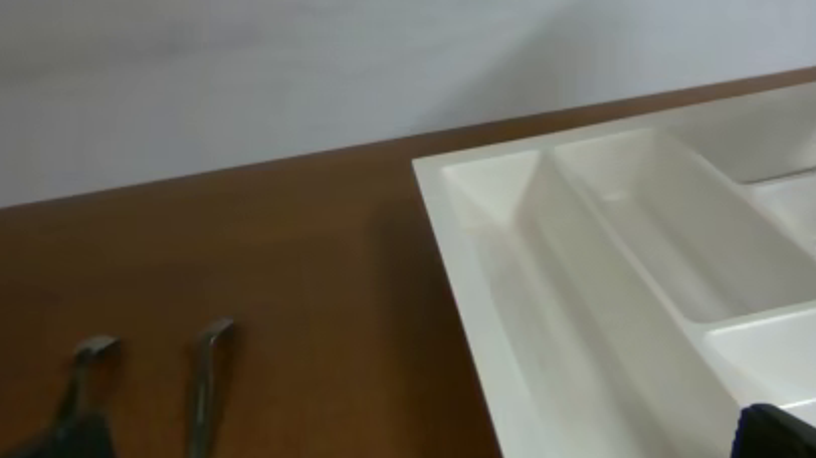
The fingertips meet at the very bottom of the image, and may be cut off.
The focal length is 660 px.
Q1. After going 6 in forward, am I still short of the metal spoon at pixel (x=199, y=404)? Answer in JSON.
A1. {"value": true}

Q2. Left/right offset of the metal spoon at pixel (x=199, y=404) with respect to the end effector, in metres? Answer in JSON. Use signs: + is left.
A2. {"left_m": 0.121}

